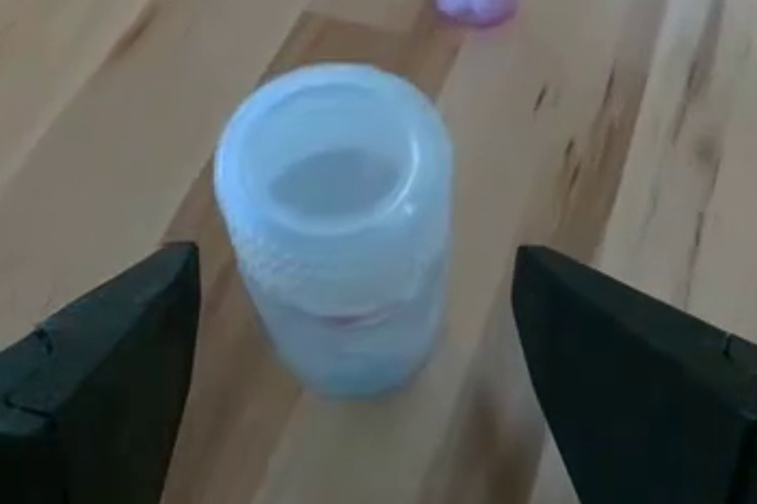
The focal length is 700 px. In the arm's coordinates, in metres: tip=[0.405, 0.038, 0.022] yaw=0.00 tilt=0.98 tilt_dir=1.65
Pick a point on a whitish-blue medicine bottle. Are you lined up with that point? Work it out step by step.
Whitish-blue medicine bottle: pixel (336, 230)
Where the gripper would land if it went straight down: (372, 279)
Gap right in the picture ≈ -0.003 m
Gap up in the picture ≈ -0.006 m (measured in the arm's xy plane; from this camera angle, the point appears above the landing spot)
Picture right, in the arm's axes = (cos(yaw), sin(yaw)) = (cos(0.00), sin(0.00)) = (1.000, 0.000)
Picture up, in the arm's axes = (-sin(yaw), cos(yaw)) = (0.000, 1.000)
Move = gap right × picture right + gap up × picture up = -0.003 × (1.000, 0.000) + (-0.006) × (0.000, 1.000) = (-0.003, -0.006) m
Target = tip + move = (0.405, 0.038) + (-0.003, -0.006) = (0.402, 0.032) m
Distance to move = √((-0.003)² + (-0.006)²) = 0.007 m
Lined up (within 0.02 m)? 0.007 < 0.02, so yes
